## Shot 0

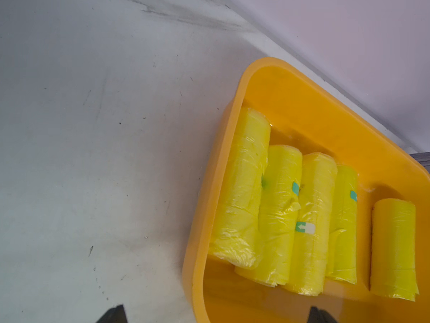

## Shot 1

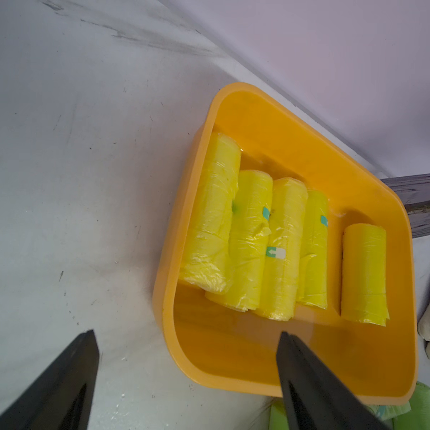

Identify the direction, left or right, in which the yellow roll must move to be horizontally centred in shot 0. left
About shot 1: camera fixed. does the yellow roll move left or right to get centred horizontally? left
